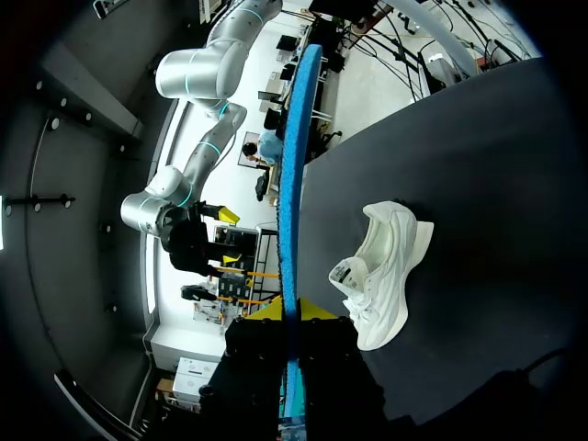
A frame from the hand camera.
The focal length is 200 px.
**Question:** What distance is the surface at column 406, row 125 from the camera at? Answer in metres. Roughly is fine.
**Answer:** 0.34 m

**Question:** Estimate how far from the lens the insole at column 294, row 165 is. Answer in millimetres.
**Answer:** 65 mm

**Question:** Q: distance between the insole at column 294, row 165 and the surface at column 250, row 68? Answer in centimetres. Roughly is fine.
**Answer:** 425 cm

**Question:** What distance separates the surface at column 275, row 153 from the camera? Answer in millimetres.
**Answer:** 2363 mm

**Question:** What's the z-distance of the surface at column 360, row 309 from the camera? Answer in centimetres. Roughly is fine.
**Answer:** 30 cm

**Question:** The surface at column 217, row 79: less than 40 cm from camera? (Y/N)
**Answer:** Y

